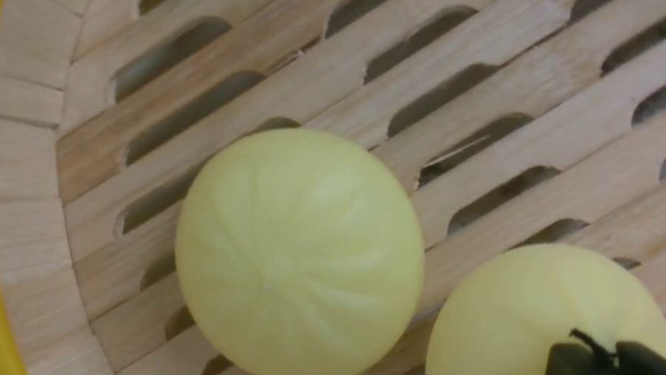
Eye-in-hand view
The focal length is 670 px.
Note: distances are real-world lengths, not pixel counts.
The estimated distance from the spot at (435, 92) to the spot at (335, 114) is 2.5 centimetres.
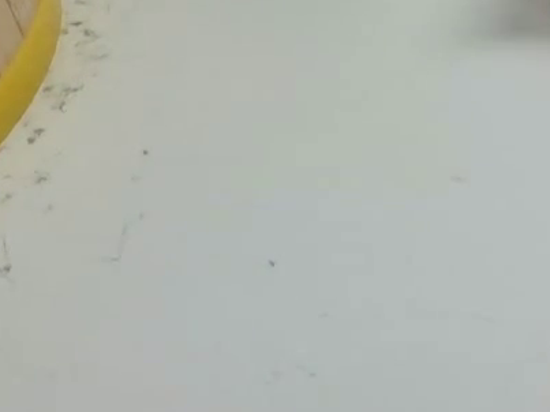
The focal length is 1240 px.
The estimated distance from the spot at (113, 131) to the spot at (444, 153) is 9.9 centimetres.
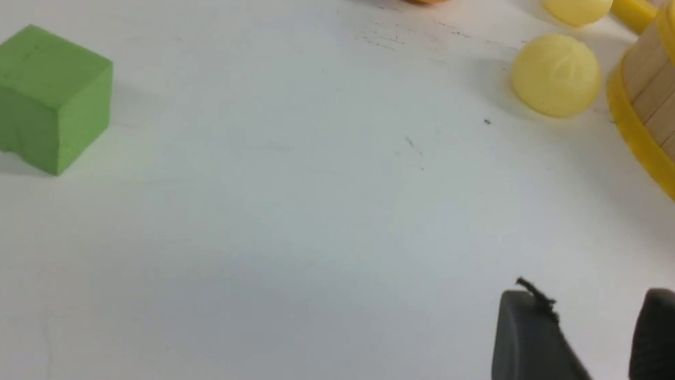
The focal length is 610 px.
The estimated distance from the spot at (477, 266) to the spot at (245, 201) is 10.6 centimetres.
